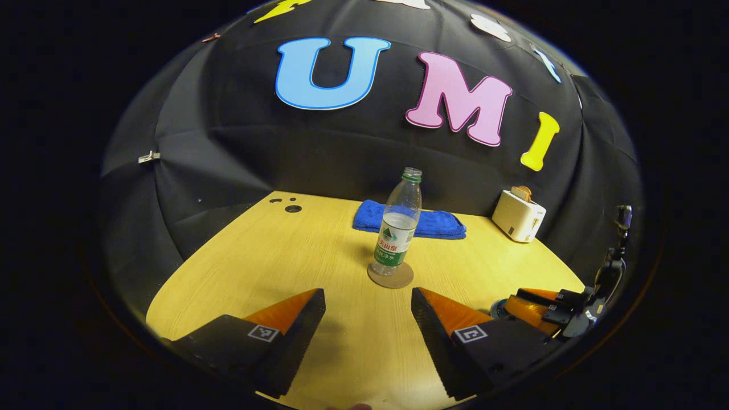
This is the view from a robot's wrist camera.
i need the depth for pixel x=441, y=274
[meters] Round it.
0.38
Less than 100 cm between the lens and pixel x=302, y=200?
Yep.
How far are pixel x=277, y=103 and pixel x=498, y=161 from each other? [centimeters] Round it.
83
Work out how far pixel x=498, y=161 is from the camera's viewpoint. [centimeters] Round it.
55
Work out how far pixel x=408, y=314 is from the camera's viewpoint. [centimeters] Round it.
26
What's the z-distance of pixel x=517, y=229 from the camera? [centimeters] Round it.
52
